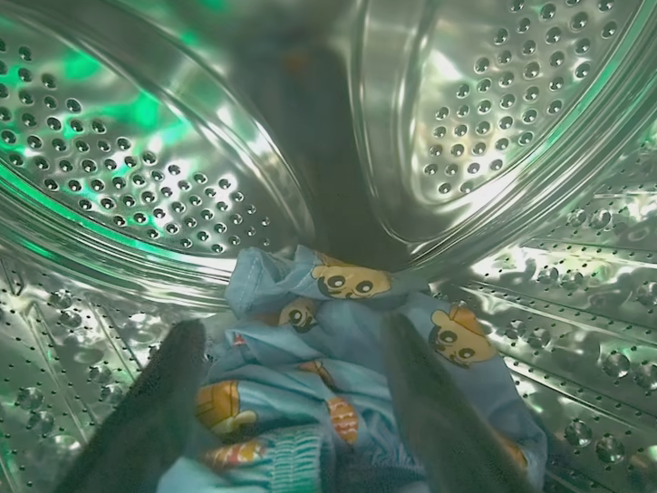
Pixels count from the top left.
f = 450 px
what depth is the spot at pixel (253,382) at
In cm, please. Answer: 18.8 centimeters
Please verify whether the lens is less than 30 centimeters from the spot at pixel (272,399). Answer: yes
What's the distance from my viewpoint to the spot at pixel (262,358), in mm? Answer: 202 millimeters
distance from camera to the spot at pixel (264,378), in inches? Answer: 7.5 inches
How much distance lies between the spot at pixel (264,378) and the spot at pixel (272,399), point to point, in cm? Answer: 1.1 centimeters
